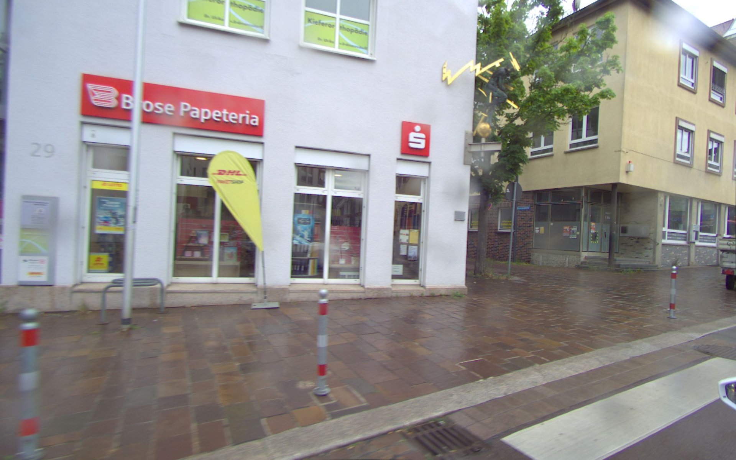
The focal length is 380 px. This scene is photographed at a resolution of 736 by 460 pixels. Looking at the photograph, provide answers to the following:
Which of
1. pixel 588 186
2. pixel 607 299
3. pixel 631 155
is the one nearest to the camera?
pixel 607 299

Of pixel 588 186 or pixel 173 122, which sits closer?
pixel 173 122

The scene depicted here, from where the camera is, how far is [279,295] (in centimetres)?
719

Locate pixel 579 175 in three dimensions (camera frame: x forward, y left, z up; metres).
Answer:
(16.02, -8.85, 2.32)

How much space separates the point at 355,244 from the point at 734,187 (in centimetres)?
2321

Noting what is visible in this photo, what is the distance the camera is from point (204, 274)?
278 inches

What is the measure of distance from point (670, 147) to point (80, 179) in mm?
21091

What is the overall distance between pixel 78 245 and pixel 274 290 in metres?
3.36

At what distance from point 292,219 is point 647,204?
16395 mm

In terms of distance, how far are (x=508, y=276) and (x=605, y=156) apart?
7662 mm

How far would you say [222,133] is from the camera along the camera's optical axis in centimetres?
694

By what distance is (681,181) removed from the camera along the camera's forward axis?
681 inches

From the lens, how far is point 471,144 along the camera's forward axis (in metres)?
8.34

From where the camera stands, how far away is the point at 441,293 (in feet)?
26.7

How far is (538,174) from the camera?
58.3 ft

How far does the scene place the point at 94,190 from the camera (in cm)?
777

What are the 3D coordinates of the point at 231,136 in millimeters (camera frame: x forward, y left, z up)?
(7041, 2600, 1728)

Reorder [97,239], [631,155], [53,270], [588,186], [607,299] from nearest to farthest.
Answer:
[53,270]
[97,239]
[607,299]
[631,155]
[588,186]

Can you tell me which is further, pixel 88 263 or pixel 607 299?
pixel 607 299

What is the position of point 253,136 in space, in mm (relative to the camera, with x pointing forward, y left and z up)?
(7058, 2199, 1737)

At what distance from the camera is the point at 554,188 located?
18.5 meters

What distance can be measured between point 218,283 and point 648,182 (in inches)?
682

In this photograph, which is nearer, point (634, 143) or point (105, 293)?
point (105, 293)
